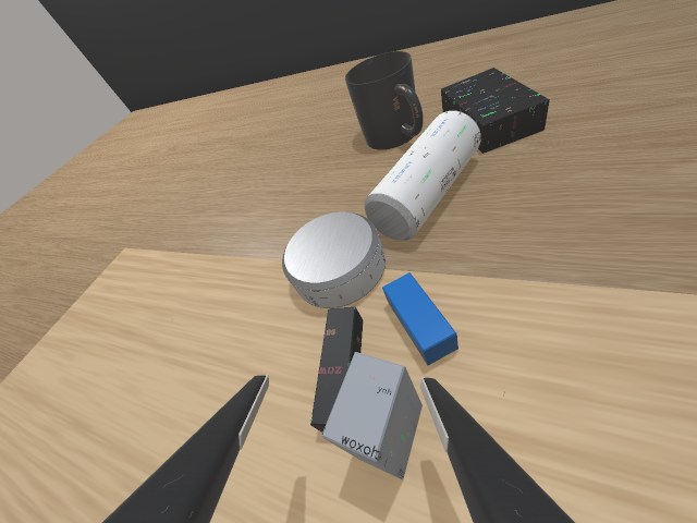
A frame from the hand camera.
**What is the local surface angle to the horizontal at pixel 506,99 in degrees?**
0

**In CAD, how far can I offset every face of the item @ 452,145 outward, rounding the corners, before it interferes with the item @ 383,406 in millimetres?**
126

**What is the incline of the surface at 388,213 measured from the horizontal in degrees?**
90

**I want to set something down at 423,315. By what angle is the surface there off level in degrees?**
0

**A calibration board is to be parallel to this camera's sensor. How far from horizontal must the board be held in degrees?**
43

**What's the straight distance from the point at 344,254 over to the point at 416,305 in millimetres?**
70

